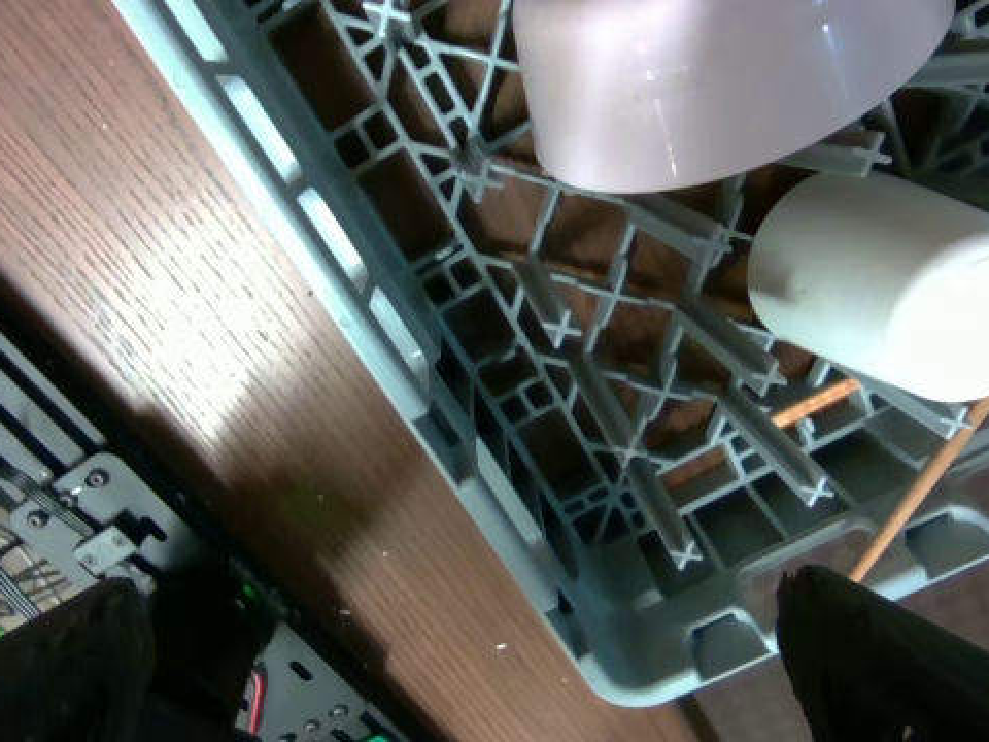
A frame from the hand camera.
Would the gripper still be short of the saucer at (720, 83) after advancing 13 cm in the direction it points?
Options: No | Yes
No
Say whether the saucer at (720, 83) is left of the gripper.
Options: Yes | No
No
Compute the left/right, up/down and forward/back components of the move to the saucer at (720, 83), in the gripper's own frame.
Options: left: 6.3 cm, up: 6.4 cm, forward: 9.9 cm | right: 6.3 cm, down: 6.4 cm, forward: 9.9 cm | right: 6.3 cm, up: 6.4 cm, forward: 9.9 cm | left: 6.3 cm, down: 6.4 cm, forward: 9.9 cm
right: 6.3 cm, up: 6.4 cm, forward: 9.9 cm
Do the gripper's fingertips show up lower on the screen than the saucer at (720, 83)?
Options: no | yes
yes
